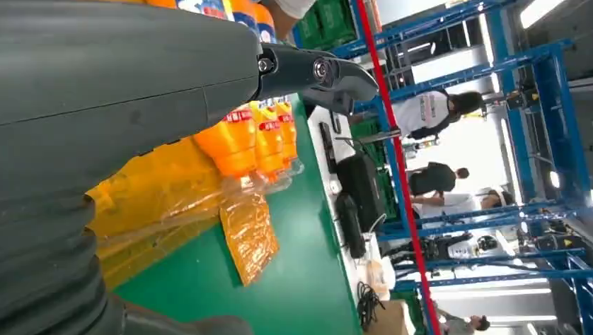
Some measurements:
From where the picture was taken, point <195, 315> is about 34 cm away.
Measured from the camera, point <103, 245> is 25 cm away.
The estimated depth of point <257, 123> from the camera is 40 cm.
The scene depth at point <260, 197> is 49 cm.
